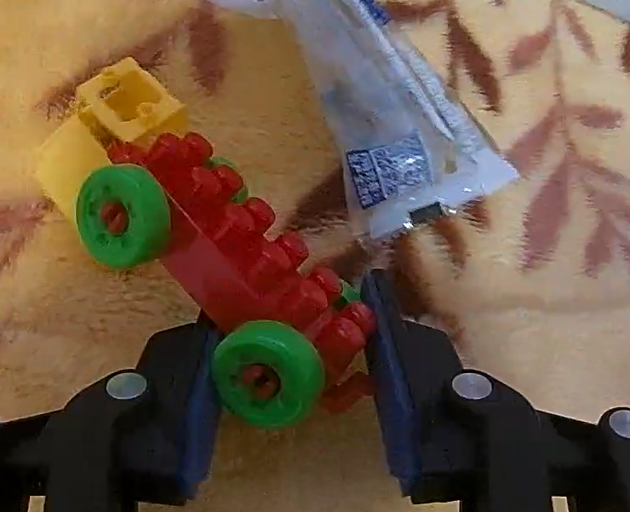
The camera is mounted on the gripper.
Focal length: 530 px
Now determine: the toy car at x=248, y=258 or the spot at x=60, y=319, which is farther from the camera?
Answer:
spot at x=60, y=319
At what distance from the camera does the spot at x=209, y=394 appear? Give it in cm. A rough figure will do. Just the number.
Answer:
9
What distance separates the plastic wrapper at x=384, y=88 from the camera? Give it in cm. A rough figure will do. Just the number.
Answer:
15
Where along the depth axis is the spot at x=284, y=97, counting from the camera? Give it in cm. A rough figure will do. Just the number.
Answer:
16
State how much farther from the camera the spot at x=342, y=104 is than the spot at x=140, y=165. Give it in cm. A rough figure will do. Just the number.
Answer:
5
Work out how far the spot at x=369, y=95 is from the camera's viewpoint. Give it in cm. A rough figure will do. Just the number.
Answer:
14
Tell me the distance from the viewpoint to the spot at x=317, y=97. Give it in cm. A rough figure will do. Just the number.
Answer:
16
